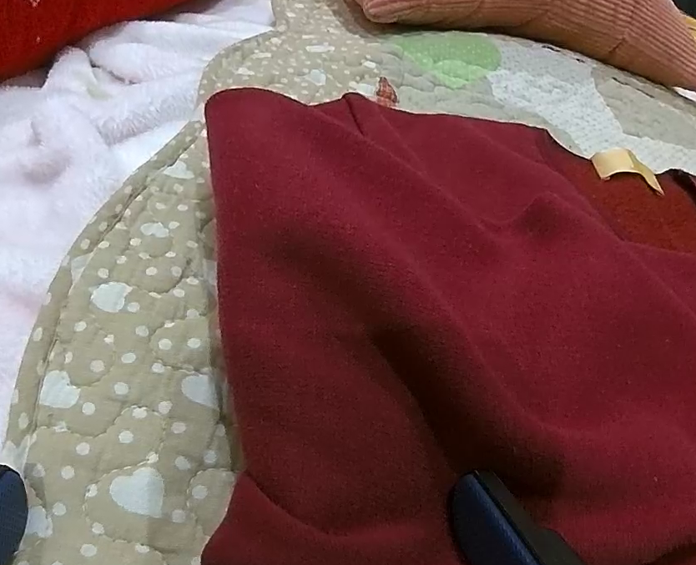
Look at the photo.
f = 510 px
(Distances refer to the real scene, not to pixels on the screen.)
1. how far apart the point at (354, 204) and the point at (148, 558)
about 101 millimetres
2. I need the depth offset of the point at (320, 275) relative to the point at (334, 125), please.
about -41 millimetres
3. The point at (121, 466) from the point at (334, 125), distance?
about 119 millimetres
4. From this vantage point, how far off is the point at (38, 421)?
about 101 millimetres
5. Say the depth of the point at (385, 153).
about 159 millimetres
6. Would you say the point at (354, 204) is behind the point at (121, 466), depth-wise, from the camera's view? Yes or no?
yes
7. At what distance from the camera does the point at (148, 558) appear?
about 89 millimetres
